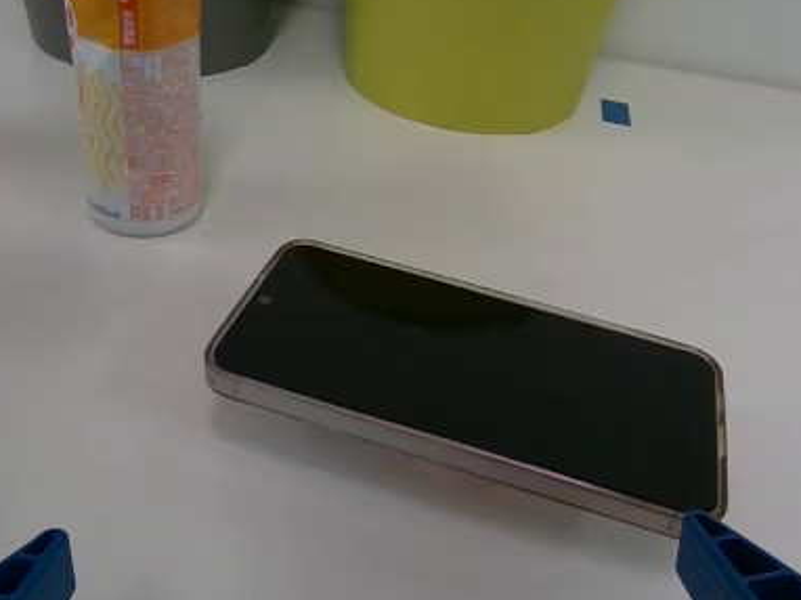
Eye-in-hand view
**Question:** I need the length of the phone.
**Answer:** 16.1 centimeters

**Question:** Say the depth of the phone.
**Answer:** 25.6 centimeters

